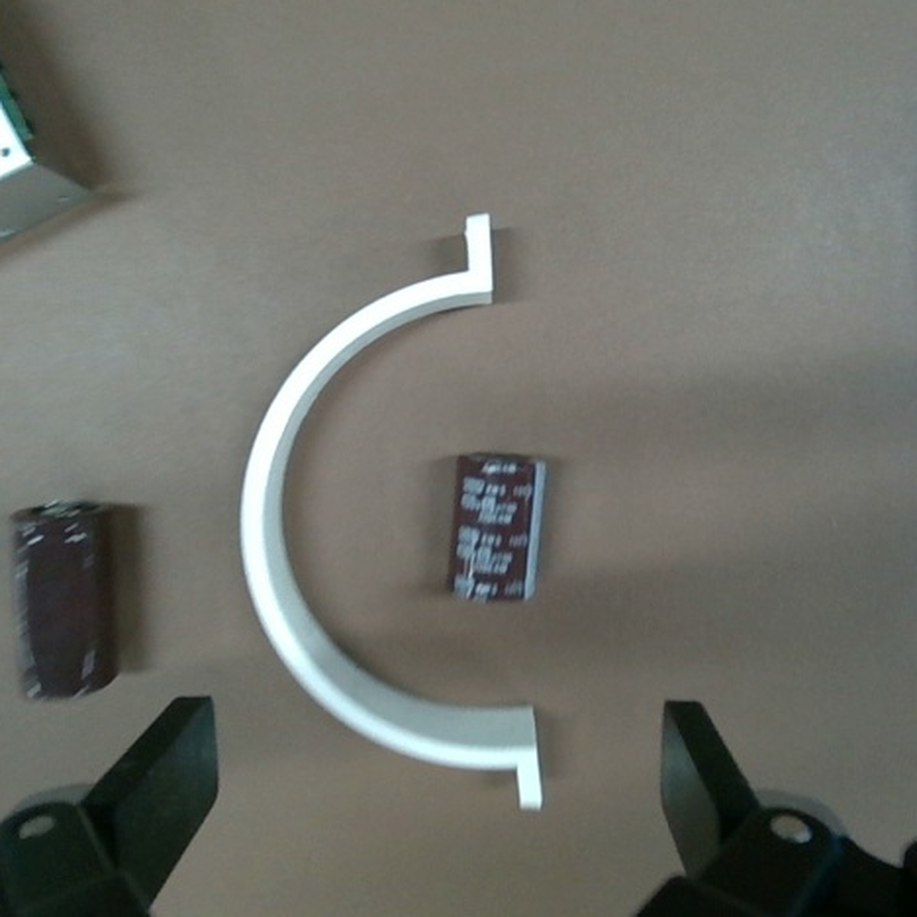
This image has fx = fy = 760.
Q1. camera frame is x right, y down, z forward. where is the white curved bracket, in cm?
A1. [-1.1, 9.8, 26.4]

Q2. Quick one: the dark brown electrolytic capacitor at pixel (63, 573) relative to the gripper fingertips, in cm, axes x right, y down, z forward?
A2. [-12.9, -2.3, 8.5]

